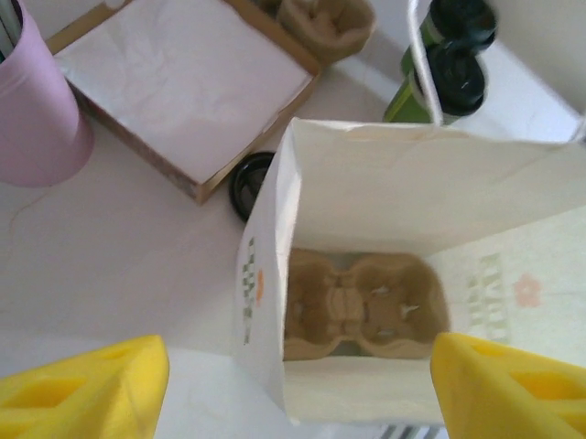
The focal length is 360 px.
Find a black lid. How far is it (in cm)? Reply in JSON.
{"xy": [469, 20], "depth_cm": 40.5}
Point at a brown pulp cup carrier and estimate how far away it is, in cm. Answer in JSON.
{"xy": [383, 304], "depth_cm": 39.8}
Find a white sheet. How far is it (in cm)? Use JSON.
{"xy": [179, 70], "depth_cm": 39.5}
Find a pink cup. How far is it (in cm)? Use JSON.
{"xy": [46, 133], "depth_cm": 30.2}
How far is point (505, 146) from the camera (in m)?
0.174
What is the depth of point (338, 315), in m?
0.346
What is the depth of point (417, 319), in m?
0.382
